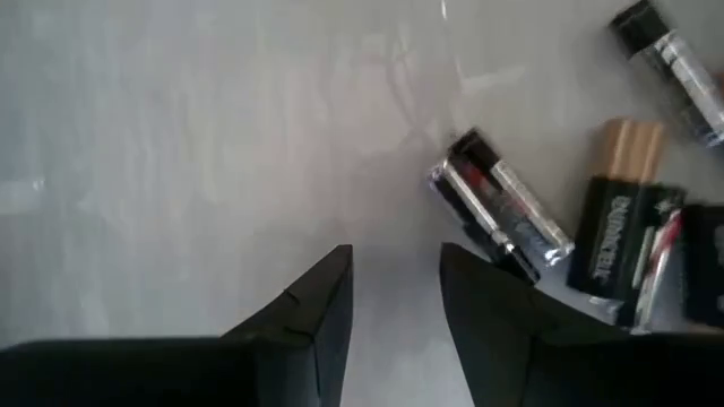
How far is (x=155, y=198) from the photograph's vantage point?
4.62 inches

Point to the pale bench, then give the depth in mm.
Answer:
(170, 124), 117 mm

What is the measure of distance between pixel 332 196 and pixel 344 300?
0.036 m

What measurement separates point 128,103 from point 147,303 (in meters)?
0.065

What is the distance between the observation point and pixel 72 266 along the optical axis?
0.396 feet

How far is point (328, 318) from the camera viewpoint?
0.223 feet

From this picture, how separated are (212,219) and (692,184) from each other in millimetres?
140

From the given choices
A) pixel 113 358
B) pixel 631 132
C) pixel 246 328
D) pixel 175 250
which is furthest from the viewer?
pixel 175 250

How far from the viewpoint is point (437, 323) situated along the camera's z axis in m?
0.110

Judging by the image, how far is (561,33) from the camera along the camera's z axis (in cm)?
10.5

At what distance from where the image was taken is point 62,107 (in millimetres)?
120

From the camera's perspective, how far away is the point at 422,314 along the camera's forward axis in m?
0.110

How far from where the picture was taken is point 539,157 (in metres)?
0.106

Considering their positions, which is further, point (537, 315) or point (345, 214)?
point (345, 214)

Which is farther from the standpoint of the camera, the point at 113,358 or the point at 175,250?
the point at 175,250

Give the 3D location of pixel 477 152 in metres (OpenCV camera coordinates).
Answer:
(0.033, -0.014, 0.103)

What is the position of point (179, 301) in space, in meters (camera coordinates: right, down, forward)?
(-0.058, 0.032, 0.117)

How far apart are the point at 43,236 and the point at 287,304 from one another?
0.107 meters
